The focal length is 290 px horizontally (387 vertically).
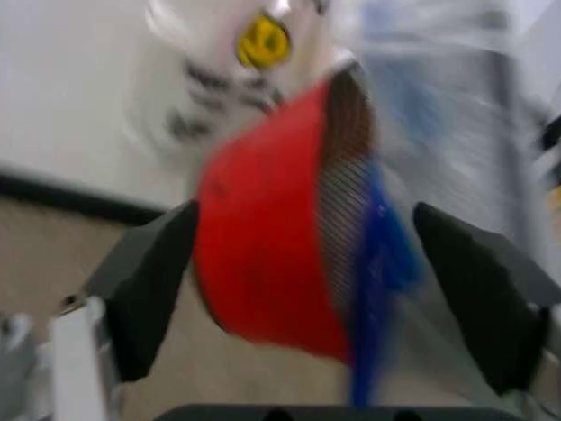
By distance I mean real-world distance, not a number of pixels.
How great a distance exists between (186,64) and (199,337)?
1.155 ft

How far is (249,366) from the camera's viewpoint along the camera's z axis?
550 mm

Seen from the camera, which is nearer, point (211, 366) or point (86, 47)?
point (86, 47)

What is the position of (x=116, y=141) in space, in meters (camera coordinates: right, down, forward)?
(-0.248, -0.078, 0.440)

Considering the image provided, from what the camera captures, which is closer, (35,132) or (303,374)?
(35,132)

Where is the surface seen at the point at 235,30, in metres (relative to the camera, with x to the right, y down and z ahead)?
(-0.056, -0.170, 0.366)

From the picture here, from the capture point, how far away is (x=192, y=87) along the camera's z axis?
15.19 inches

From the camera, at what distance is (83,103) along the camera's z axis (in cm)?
39.8

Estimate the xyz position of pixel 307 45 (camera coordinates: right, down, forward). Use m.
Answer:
(0.040, -0.181, 0.427)

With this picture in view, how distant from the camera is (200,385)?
0.49m

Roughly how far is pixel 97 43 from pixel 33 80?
0.09m

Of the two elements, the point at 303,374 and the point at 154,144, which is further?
the point at 303,374

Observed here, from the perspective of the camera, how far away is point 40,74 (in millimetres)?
366

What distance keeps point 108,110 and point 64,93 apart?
5.2 centimetres

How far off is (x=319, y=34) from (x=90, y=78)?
12.39 inches

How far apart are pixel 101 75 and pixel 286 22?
256 millimetres

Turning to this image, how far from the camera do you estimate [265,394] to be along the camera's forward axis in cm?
53.7

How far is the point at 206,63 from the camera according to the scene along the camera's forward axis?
375 millimetres

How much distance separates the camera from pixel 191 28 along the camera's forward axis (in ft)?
1.17

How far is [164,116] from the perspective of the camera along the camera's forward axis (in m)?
0.40

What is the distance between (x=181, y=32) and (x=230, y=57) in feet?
0.21
